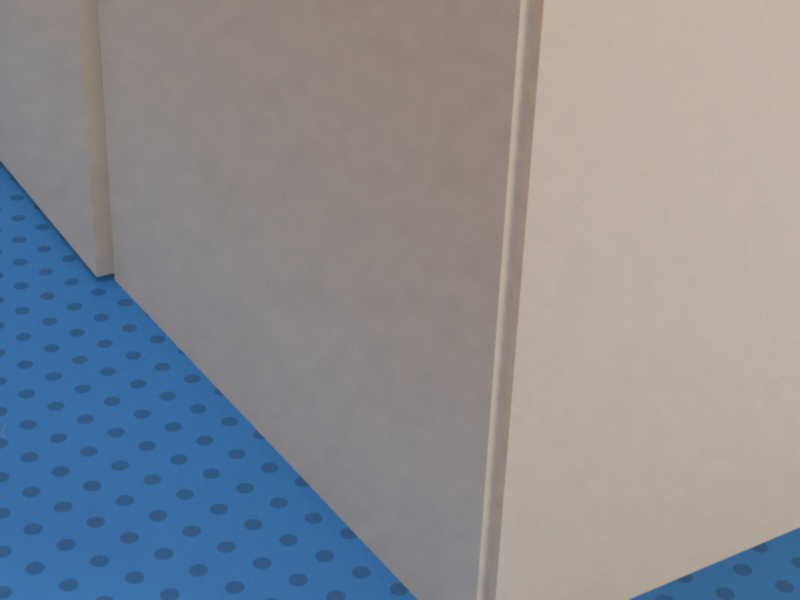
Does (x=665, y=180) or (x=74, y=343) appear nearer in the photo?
(x=665, y=180)

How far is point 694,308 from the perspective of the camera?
56.2 centimetres

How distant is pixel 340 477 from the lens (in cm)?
64.5

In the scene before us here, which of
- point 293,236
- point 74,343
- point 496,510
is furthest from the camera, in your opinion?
point 74,343

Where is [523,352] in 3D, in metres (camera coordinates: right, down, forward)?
(0.039, 0.017, 0.526)

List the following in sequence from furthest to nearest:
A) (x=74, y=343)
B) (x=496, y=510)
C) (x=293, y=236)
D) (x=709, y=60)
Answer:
(x=74, y=343) > (x=293, y=236) > (x=496, y=510) > (x=709, y=60)

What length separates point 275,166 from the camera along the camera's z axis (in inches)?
24.66

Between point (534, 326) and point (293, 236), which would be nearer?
point (534, 326)

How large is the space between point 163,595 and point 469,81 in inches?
9.23

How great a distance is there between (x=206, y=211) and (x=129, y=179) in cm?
8.2

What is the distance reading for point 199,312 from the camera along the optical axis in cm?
72.8

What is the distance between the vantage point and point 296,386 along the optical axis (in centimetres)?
65.9

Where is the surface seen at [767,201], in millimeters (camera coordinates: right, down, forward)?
(124, -33, 558)

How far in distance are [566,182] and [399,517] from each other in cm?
16.6

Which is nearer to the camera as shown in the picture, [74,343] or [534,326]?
[534,326]

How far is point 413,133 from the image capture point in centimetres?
53.3

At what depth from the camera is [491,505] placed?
556 mm

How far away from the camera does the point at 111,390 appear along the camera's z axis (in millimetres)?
727

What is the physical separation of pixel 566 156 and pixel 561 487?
128mm

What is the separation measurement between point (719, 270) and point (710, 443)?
75 mm

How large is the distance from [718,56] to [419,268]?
0.12 metres

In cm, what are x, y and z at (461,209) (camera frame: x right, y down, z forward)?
(1.9, -2.8, 52.0)

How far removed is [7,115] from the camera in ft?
2.89
